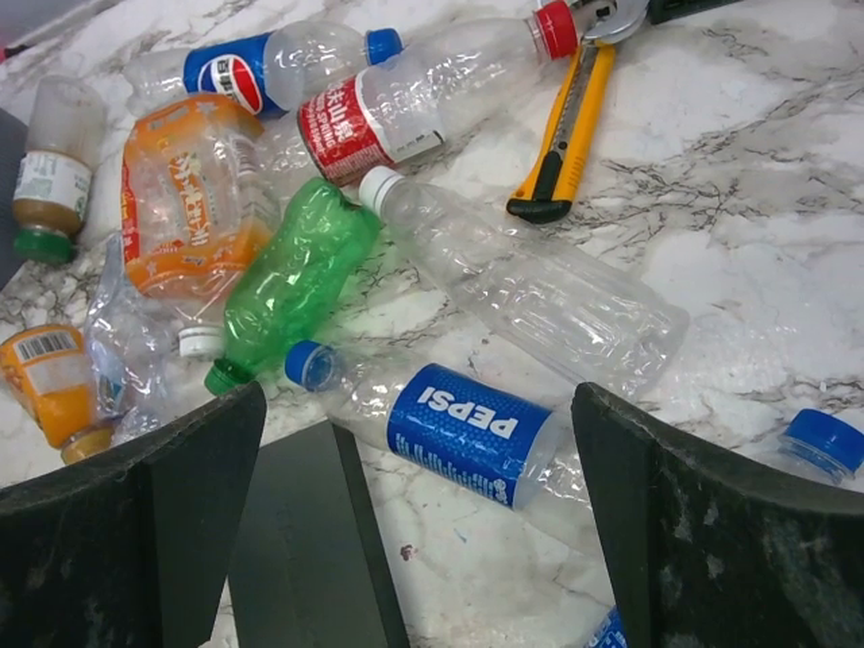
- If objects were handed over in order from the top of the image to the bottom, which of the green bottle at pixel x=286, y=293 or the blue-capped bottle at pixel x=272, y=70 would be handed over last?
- the green bottle
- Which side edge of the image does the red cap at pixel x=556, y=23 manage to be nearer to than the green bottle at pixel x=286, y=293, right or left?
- right
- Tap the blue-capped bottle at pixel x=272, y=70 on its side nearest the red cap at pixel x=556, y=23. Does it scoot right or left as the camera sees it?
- left
